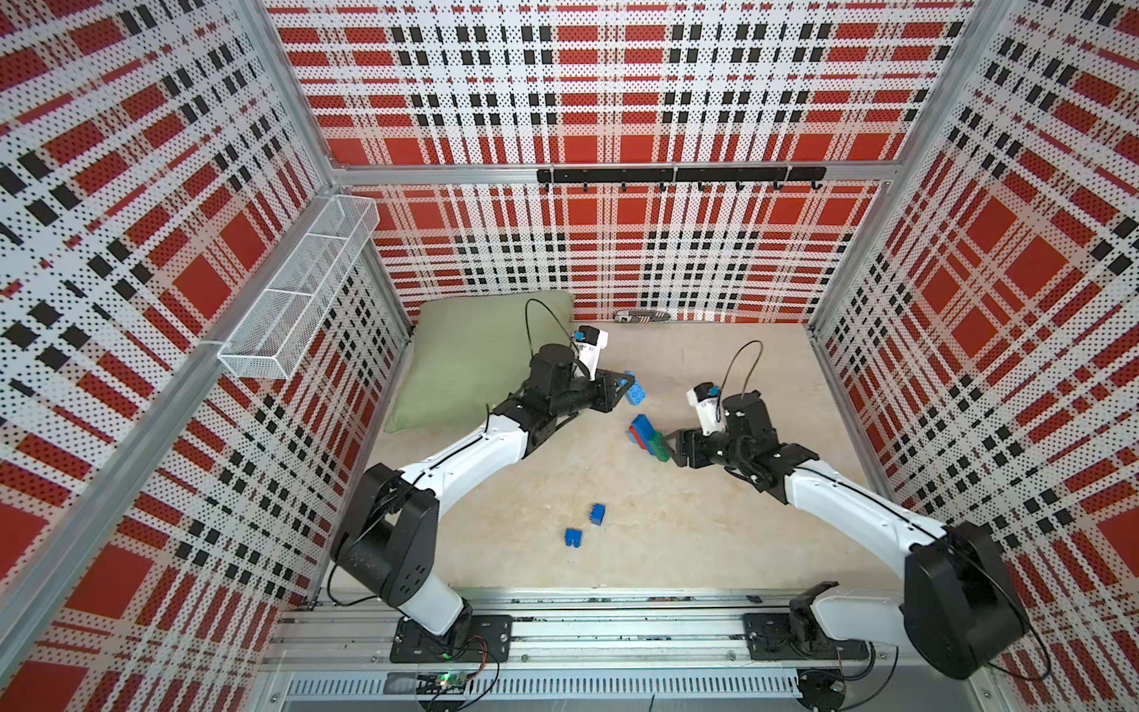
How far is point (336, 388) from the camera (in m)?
0.96
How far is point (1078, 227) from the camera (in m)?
0.60
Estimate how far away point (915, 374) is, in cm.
90.6
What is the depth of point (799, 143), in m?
0.89
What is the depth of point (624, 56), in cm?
76.8
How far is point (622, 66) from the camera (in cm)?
78.0
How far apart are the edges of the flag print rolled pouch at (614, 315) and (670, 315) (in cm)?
15.6
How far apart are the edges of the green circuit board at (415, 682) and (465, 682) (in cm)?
10.3
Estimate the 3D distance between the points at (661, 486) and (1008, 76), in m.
0.92
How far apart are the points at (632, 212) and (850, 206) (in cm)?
50.4
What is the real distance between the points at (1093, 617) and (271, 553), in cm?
124.8
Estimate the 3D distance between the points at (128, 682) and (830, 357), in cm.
146.1
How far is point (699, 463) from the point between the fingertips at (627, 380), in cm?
19.9
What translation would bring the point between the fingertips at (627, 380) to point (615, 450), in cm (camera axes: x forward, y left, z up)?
16.2, 1.6, -16.6
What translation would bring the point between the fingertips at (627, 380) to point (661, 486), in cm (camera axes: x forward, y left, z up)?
10.4, -8.1, -23.2
